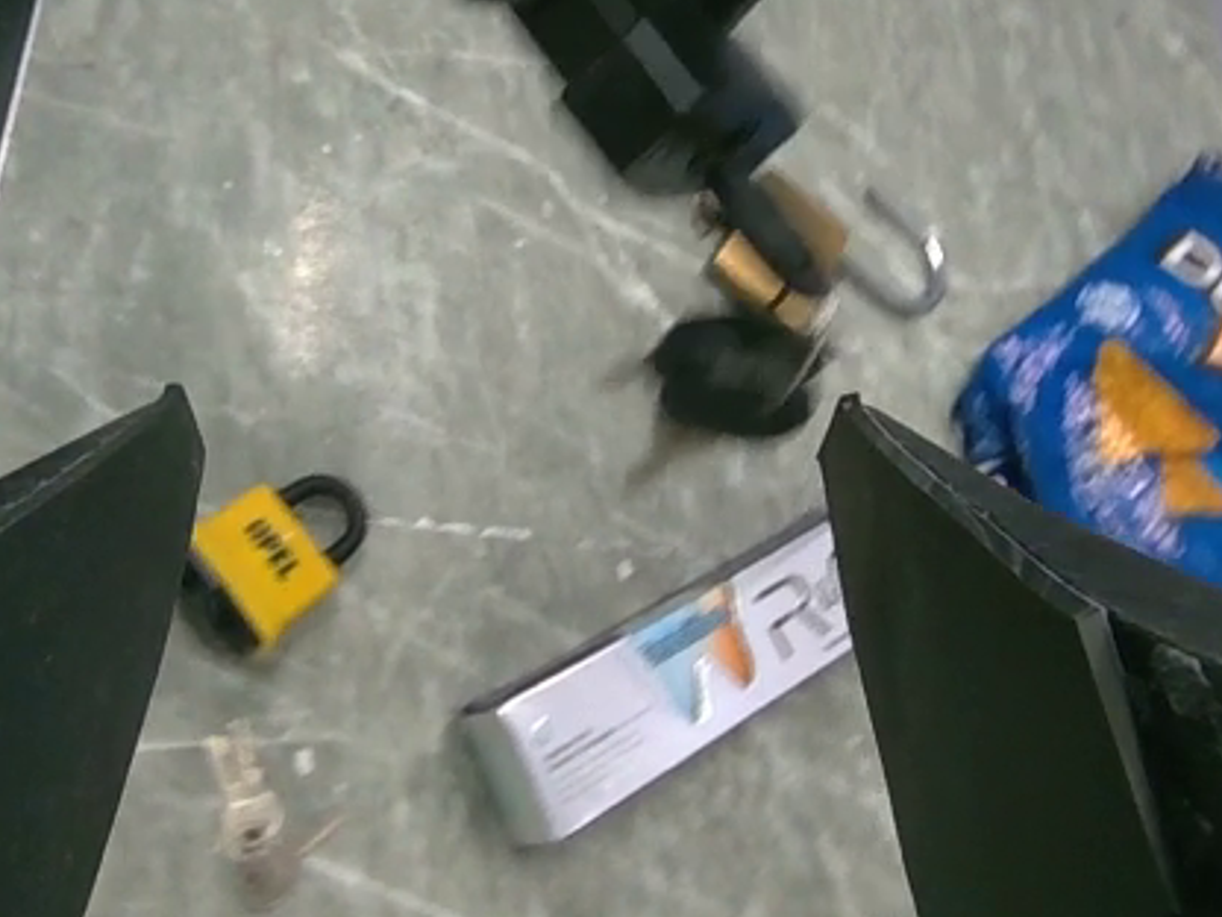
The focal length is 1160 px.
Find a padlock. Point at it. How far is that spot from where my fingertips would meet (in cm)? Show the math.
Where the fingertips would meet: pixel (505, 437), depth ≈ 14.9 cm
Padlock: pixel (262, 571), depth ≈ 37.7 cm
Ahead = object depth - fingertip depth = 37.7 - 14.9 = 22.8 cm
Right of the fingertips ≈ -8.8 cm
Down from the fingertips ≈ 7.2 cm
Distance = √(ahead² + right² + down²) = √(22.8² + (-8.8)² + 7.2²) = 25.5 cm
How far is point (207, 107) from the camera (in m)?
0.462
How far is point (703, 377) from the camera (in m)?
0.189
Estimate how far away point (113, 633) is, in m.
0.122
